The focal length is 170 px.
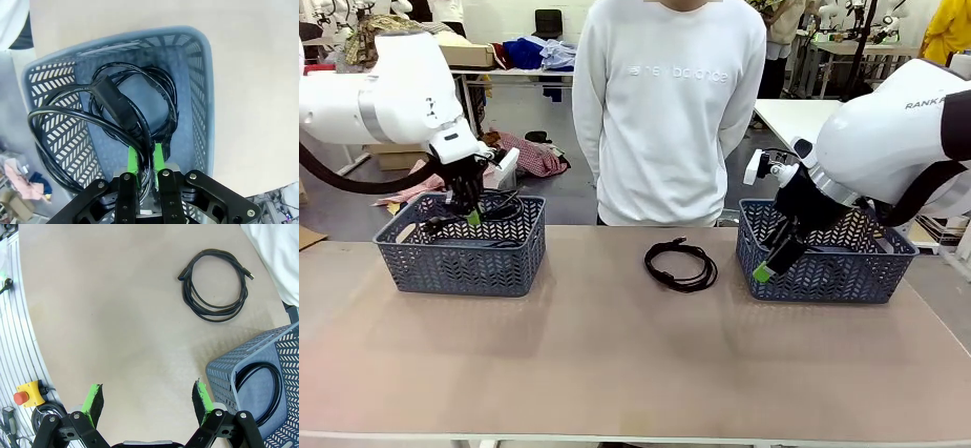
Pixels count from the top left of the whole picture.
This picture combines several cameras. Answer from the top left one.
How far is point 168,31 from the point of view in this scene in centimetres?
13.4

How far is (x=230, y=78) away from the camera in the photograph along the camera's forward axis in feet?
0.852

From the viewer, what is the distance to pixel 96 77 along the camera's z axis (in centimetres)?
28.6

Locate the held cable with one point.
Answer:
[110,100]

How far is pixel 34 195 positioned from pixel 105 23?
2.552m

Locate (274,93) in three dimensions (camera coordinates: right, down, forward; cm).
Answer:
(23.0, -3.9, 25.6)

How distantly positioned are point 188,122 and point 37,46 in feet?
1.122

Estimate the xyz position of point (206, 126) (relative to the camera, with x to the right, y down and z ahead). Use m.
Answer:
(0.059, 0.012, 0.173)

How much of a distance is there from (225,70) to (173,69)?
0.088 metres

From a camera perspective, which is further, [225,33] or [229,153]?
[229,153]

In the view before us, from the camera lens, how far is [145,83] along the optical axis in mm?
280

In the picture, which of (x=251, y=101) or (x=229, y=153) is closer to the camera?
(x=251, y=101)

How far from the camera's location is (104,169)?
1.182ft

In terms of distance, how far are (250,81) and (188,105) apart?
119 mm

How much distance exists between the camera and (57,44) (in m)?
0.273

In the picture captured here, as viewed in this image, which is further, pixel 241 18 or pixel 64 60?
pixel 241 18

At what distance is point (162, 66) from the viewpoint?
0.265 metres

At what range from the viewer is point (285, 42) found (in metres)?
0.216
